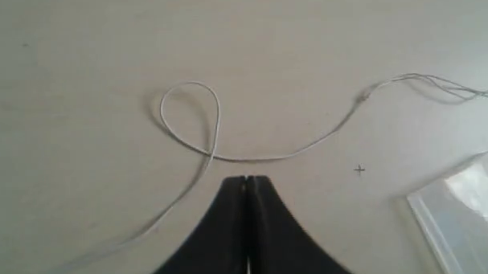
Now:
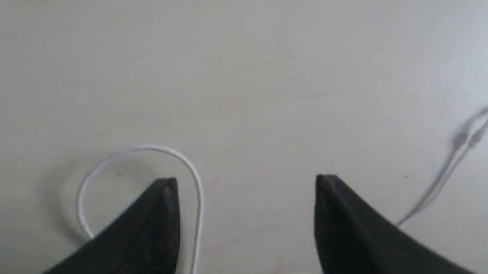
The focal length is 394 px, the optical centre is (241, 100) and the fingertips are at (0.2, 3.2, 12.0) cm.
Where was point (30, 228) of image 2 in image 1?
[138, 118]
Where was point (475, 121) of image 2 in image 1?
[367, 90]
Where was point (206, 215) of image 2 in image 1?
[222, 119]
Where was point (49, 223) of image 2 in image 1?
[146, 117]
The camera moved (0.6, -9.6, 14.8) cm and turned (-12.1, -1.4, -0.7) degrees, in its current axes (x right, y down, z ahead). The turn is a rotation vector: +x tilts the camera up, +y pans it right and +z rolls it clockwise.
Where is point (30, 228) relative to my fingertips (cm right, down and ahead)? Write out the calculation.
In image 1: (138, 118)
Lens distortion: small
Corrected for the turn = (138, 118) rotated by (12.1, 1.4, 0.7) degrees = (147, 33)
Parallax in y = 33 - 228 = -195 px
Pixels from centre = 33 - 100 = -67 px
Depth = (focal length × move down - pixels from centre × move ahead) / parallax = (394 × (-9.6) - (-67) × 14.8) / (-195) = (-3782.4 - (-991.6)) / (-195) = -2790.8 / (-195) = 14.3 cm
Right of the camera ≈ -7.5 cm
Down from the camera ≈ 4.6 cm
Offset = (right, down, depth) - fingertips = (-7.5, 4.6, 14.3) - (0.2, 3.2, 12.0) = (-7.7, 1.4, 2.3) cm
Between the fingers? no
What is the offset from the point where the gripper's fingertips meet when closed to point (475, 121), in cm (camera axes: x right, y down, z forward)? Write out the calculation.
In image 1: (367, 90)
Lens distortion: small
Corrected for the turn = (367, 90) rotated by (12.1, 1.4, 0.7) degrees = (382, 6)
Parallax in y = 6 - 121 = -115 px
Pixels from centre = 6 - 100 = -94 px
Depth = (focal length × move down - pixels from centre × move ahead) / parallax = (394 × (-9.6) - (-94) × 14.8) / (-115) = (-3782.4 - (-1391.2)) / (-115) = -2391.2 / (-115) = 20.8 cm
Right of the camera ≈ 12.2 cm
Down from the camera ≈ 1.1 cm
Offset = (right, down, depth) - fingertips = (12.2, 1.1, 20.8) - (0.2, 3.2, 12.0) = (12.0, -2.1, 8.8) cm
Between the fingers? no
